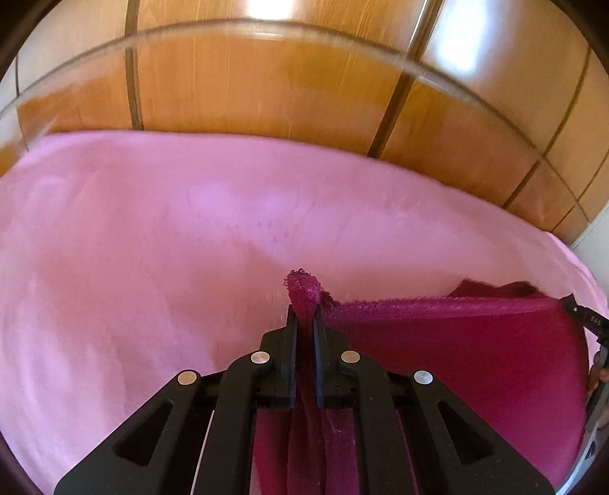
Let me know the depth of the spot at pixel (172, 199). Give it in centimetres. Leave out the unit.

18

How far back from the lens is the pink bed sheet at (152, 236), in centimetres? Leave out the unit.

16

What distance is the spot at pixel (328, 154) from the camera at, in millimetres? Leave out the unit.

285

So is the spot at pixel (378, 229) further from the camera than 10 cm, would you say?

Yes.

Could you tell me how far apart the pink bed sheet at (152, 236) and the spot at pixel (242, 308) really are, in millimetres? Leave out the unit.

95

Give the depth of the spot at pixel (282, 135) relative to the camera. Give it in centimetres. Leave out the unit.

31

